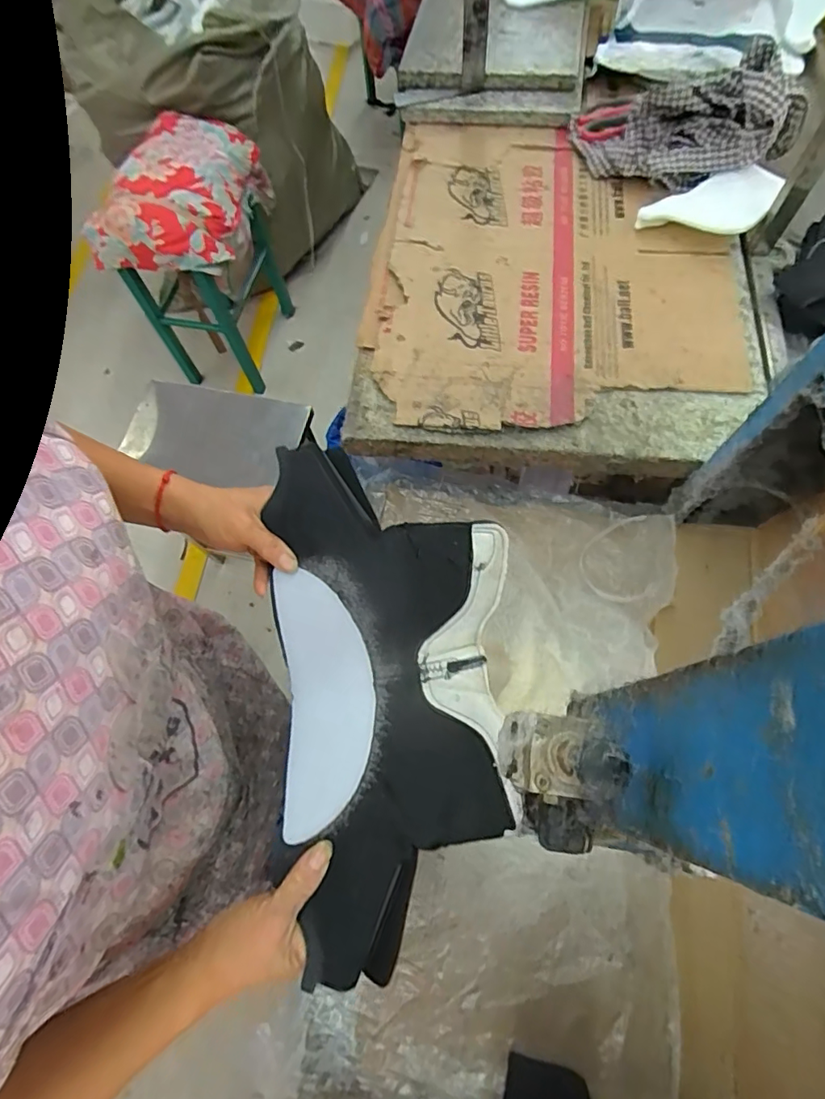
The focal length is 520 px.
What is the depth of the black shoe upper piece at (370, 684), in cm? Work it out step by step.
Endpoints: (335, 451), (349, 989)
Real size ≈ 41.6 cm
Size in the image = √((349 − 335)² + (989 − 451)²) = 538 px
Distance from the camera = focal length × real size / size in the image = 520 × 41.6 / 538 = 40.2 cm
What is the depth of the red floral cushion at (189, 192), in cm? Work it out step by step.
Endpoints: (97, 209), (269, 209)
Real size ≈ 40.3 cm
Size in the image = 269 − 97 = 172 px
Distance from the camera = focal length × real size / size in the image = 520 × 40.3 / 172 = 121.8 cm
